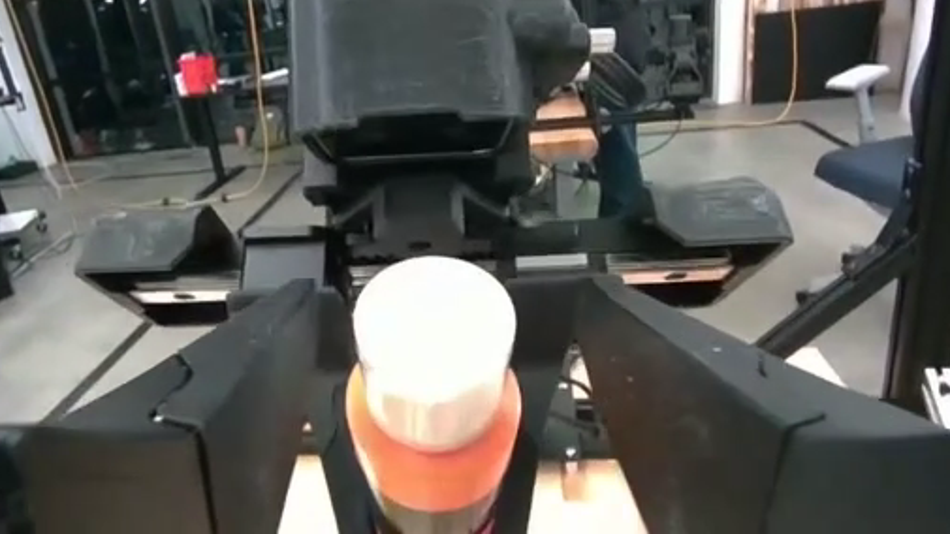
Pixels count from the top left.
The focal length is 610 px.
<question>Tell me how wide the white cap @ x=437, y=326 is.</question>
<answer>I'd say 0.023 meters.</answer>
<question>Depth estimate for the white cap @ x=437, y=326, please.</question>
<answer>About 0.097 meters.</answer>
